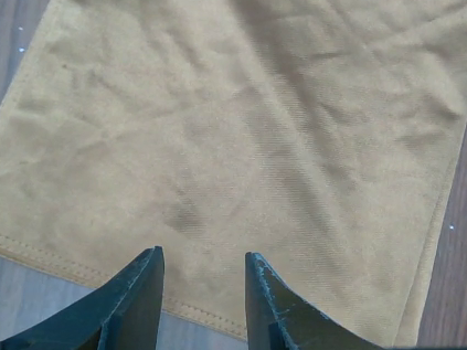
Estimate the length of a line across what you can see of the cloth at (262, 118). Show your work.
Real size ≈ 25.5 cm
Endpoints: (32, 41), (450, 182)
Apparent size = √((450 - 32)² + (182 - 41)²) = 441 px
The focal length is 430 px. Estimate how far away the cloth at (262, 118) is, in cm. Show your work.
Depth = focal length × real size / apparent size = 430 × 25.5 / 441 = 24.9 cm
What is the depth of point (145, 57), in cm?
24.1
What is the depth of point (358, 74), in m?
0.26
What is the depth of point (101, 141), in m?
0.23
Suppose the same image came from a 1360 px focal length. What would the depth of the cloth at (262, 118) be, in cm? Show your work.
Depth = focal length × real size / apparent size = 1360 × 25.5 / 441 = 78.6 cm
